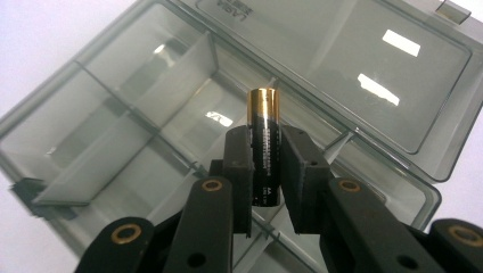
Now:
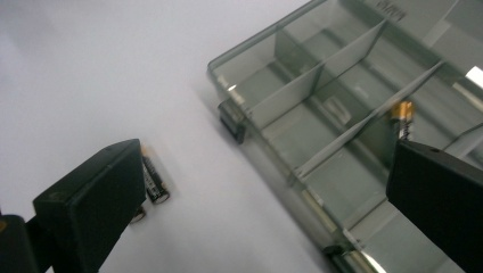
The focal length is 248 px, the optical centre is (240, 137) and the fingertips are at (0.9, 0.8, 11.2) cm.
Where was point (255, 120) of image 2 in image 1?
[59, 198]
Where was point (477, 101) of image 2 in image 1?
[325, 116]
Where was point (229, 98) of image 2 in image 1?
[25, 178]
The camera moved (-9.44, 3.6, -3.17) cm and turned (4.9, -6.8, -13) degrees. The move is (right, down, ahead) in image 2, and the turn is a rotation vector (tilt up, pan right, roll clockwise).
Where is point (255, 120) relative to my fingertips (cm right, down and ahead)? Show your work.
In image 1: (59, 198)
Lens distortion: small
Without the rotation = (59, 198) rotated by (-4.9, 6.8, 13) degrees = (87, 178)
Disparity in x = 87 − 255 = -168 px
Pixels from centre = 87 − 240 = -153 px
Depth = (focal length × move right − pixels from centre × move ahead) ÷ disparity = (248 × (-9.44) − (-153) × (-3.17)) ÷ (-168) = (-2341.12 − 485.01) ÷ (-168) = -2826.13 ÷ (-168) = 16.8 cm
Right of the camera = (x − centre x) × depth ÷ focal length = (255 − 240) × 16.8 ÷ 248 = 1.0 cm
Down from the camera = (y − centre y) × depth ÷ focal length = (120 − 137) × 16.8 ÷ 248 = -1.2 cm
From the fingertips = (right, down, depth) − fingertips = (1.0, -1.2, 16.8) − (0.9, 0.8, 11.2) = (0.1, -2.0, 5.6) cm
Between the fingers? no
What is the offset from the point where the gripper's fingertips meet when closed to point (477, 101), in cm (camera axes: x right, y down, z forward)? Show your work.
In image 1: (325, 116)
Lens distortion: small
Without the rotation = (325, 116) rotated by (-4.9, 6.8, 13) degrees = (359, 161)
Disparity in x = 359 − 477 = -118 px
Pixels from centre = 359 − 240 = 119 px
Depth = (focal length × move right − pixels from centre × move ahead) ÷ disparity = (248 × (-9.44) − 119 × (-3.17)) ÷ (-118) = (-2341.12 − (-377.23)) ÷ (-118) = -1963.89 ÷ (-118) = 16.6 cm
Right of the camera = (x − centre x) × depth ÷ focal length = (477 − 240) × 16.6 ÷ 248 = 15.9 cm
Down from the camera = (y − centre y) × depth ÷ focal length = (101 − 137) × 16.6 ÷ 248 = -2.4 cm
From the fingertips = (right, down, depth) − fingertips = (15.9, -2.4, 16.6) − (0.9, 0.8, 11.2) = (15.0, -3.2, 5.4) cm
Between the fingers? no
